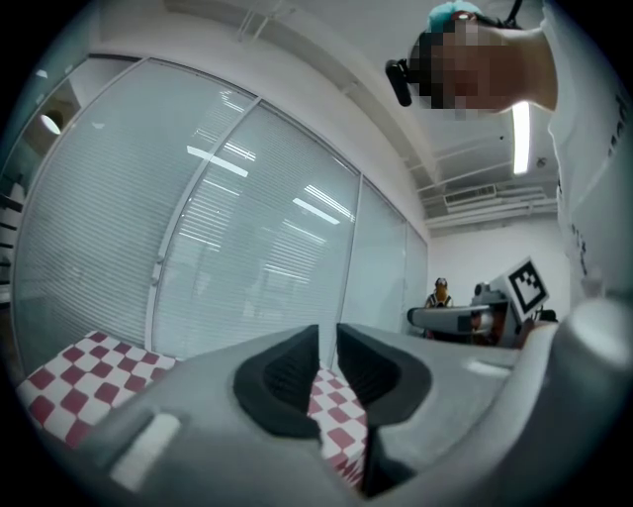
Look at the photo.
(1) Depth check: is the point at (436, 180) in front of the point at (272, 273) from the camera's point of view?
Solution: no
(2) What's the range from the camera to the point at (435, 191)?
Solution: 2.68 m from the camera.
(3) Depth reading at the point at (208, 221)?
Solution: Close to 0.68 m.
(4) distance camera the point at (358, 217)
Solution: Depth: 1.45 m.
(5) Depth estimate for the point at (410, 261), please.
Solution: 2.22 m, roughly.
